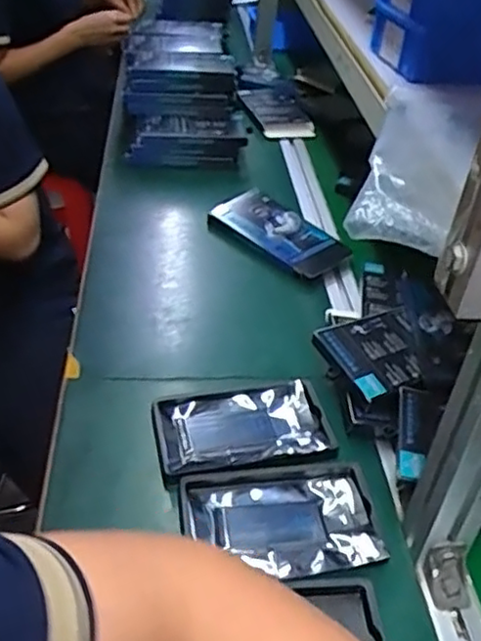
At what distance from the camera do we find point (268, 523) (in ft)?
1.755

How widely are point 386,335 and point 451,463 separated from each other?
0.214 meters

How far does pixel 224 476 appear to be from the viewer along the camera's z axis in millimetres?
562

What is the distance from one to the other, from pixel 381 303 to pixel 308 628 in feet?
1.577

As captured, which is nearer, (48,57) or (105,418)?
(105,418)

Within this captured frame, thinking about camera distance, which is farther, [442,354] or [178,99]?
[178,99]

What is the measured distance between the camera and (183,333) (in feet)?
2.335

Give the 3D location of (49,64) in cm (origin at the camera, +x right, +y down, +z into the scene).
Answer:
(-38.3, -51.4, 129.7)

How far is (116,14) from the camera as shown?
4.155 ft

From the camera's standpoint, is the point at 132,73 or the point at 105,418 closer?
the point at 105,418

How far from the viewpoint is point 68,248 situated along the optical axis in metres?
1.033

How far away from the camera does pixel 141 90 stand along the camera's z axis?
0.988m

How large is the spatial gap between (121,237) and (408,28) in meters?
0.420

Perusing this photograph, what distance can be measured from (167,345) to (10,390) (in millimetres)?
446

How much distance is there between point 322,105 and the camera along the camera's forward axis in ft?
3.963

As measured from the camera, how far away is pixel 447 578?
50.5 cm

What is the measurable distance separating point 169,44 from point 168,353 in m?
0.617

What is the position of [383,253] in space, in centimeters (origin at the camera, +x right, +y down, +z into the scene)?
(17.6, -8.2, 79.5)

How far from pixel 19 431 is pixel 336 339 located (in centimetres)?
62.2

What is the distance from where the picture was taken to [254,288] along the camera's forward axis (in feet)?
2.586

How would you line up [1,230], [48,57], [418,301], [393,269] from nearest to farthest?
[418,301]
[393,269]
[1,230]
[48,57]

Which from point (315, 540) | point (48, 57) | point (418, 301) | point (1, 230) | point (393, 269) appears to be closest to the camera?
point (315, 540)

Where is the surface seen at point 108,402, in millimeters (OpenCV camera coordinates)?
(-127, 78, 633)
